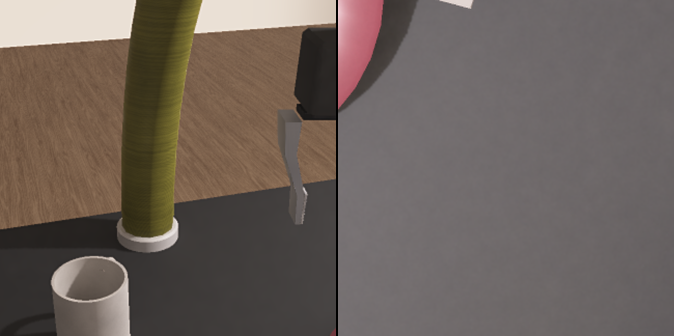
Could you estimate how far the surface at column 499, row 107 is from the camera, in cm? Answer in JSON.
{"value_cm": 36.9}

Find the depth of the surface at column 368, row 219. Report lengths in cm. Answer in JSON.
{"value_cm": 40.3}

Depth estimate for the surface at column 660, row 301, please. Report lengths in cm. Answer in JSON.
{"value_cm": 47.3}

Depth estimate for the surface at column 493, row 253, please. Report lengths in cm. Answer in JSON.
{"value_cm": 43.0}

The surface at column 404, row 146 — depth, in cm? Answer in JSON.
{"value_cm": 37.5}

